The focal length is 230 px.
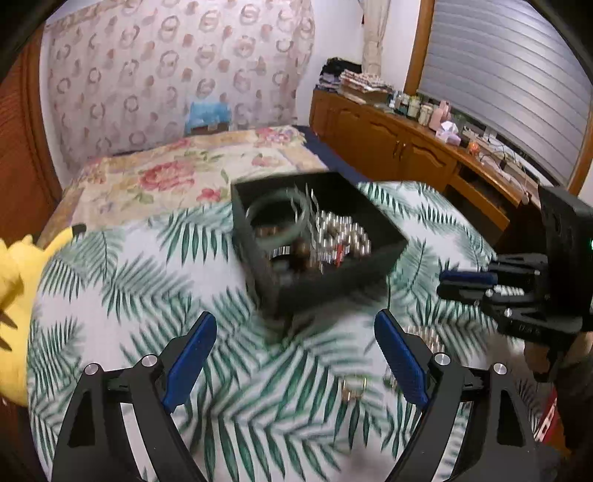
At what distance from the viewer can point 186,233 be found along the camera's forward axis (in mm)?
234

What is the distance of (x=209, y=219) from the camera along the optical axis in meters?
0.254

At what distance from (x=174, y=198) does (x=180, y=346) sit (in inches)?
31.26

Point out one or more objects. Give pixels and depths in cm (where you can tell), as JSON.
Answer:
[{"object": "flowered bed", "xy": [178, 174], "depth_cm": 85.1}, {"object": "green jade bangle", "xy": [278, 215]}, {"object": "yellow plush toy", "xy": [15, 282]}, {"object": "wooden cabinet", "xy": [408, 148], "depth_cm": 117.3}, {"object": "gold ring", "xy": [352, 388]}, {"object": "black jewelry box", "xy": [371, 267], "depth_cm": 18.4}]

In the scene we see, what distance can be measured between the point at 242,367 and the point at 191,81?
200.8 centimetres

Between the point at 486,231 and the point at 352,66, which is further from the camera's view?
the point at 352,66

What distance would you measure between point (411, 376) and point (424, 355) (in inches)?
0.44

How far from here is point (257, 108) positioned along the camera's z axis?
1.696 metres

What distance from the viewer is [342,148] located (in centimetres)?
172.5

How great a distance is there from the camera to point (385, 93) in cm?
133.2

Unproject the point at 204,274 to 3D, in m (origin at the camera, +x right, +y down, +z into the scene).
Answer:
(-0.087, 0.021, 0.205)

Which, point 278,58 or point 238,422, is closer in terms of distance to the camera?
point 238,422

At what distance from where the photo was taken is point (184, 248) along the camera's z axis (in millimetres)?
222

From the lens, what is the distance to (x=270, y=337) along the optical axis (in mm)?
174

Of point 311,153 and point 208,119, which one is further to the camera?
point 208,119

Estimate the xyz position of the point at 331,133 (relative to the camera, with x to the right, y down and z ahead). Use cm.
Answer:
(31.1, -103.9, 179.1)

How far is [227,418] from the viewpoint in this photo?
12.5 cm

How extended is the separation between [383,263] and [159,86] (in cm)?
199.0
